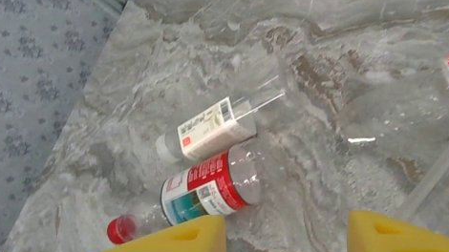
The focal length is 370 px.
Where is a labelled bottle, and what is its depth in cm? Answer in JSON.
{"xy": [225, 124], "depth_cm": 42.4}
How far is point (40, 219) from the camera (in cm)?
59.1
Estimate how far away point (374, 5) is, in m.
0.464
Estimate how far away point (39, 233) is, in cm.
57.5
